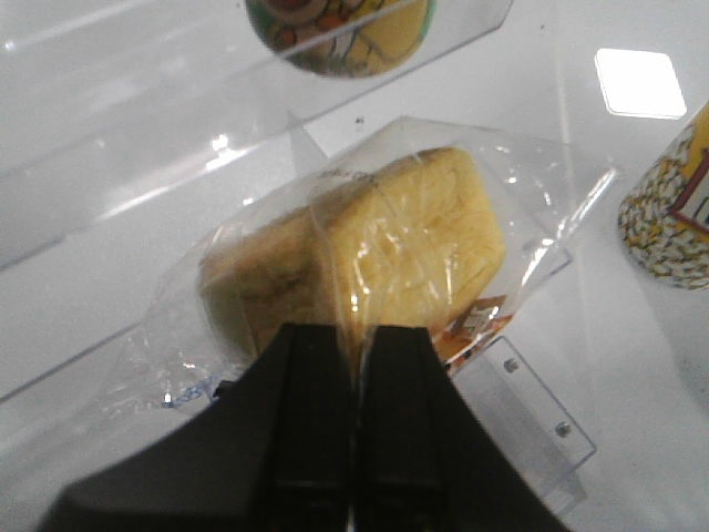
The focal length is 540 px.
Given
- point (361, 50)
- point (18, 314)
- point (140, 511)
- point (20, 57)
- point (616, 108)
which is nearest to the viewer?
point (140, 511)

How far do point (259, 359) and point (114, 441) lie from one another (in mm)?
243

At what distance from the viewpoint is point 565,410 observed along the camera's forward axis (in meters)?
0.33

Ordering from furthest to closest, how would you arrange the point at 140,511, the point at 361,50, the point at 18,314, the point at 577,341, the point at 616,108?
the point at 616,108, the point at 577,341, the point at 18,314, the point at 361,50, the point at 140,511

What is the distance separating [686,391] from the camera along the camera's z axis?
0.35m

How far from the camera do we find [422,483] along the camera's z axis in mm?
70

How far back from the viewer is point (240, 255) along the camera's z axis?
0.499 feet

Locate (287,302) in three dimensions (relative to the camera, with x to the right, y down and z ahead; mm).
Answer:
(-17, 15, 138)

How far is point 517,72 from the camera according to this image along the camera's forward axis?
46.8 cm

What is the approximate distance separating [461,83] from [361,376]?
39.5 centimetres

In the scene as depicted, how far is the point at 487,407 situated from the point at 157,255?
228 millimetres

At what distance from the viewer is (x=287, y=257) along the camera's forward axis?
14.1 centimetres

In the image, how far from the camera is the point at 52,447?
0.957 ft

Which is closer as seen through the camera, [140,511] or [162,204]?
[140,511]

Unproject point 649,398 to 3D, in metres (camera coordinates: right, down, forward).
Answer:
(0.185, 0.098, 0.344)

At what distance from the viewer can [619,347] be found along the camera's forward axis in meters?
0.36

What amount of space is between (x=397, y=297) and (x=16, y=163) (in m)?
0.35

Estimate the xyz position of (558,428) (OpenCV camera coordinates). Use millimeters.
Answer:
(122, 112, 328)

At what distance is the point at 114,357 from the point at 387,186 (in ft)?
0.78

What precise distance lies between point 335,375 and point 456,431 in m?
0.03

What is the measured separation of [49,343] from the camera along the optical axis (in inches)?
12.57

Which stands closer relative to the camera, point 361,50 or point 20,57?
point 361,50

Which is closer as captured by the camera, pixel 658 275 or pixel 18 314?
pixel 18 314
